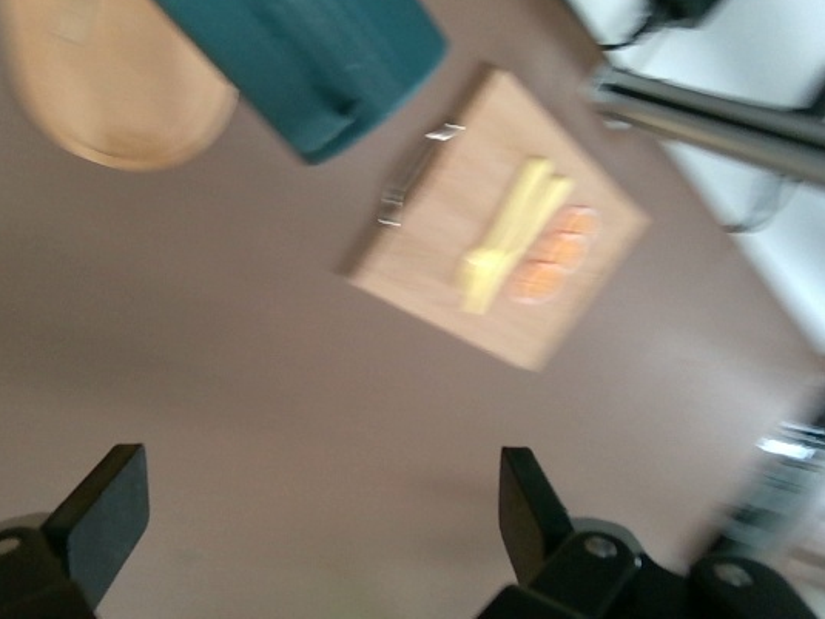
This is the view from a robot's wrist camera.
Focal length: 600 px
| claw alignment to the cup at (x=295, y=11) | left 12 millimetres; up 141 millimetres |
| fingertips to the cup at (x=295, y=11) along approach axis | 50 millimetres |
